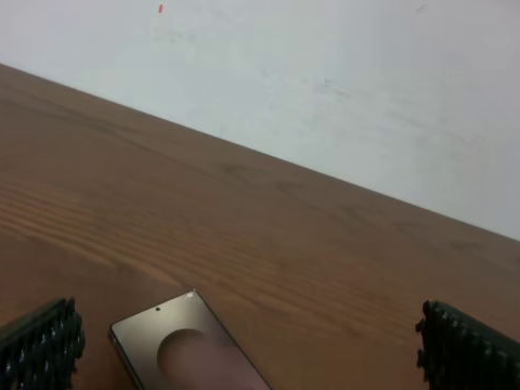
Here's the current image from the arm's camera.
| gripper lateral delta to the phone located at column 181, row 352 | 5.5 cm to the left. |
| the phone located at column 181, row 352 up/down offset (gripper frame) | 14.3 cm down. |
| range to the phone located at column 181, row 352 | 25.5 cm. |
